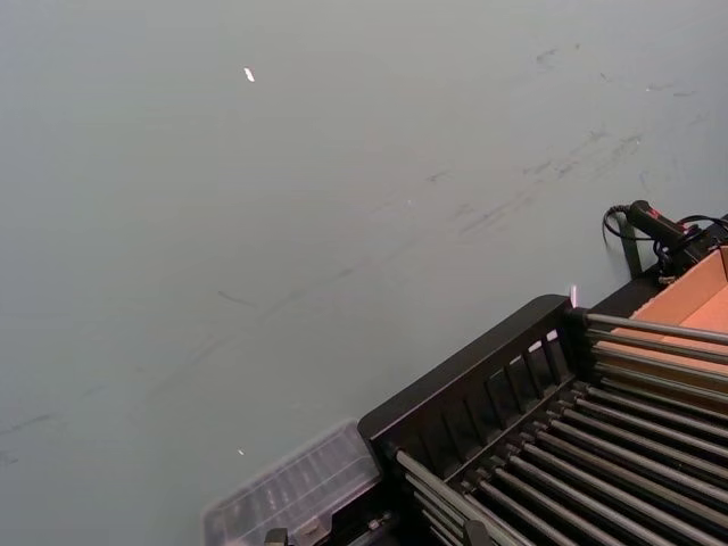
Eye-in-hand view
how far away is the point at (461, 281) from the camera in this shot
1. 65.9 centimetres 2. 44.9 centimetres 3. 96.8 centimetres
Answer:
2
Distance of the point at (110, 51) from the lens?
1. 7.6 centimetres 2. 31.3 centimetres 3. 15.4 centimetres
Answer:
2
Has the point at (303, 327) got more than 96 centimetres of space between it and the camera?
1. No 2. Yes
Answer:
1
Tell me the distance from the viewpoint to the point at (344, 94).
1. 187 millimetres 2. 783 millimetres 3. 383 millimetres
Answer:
3
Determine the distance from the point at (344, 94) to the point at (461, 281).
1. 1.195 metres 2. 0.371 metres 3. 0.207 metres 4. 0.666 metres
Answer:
3
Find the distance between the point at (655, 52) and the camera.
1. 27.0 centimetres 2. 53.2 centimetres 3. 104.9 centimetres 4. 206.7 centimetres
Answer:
2
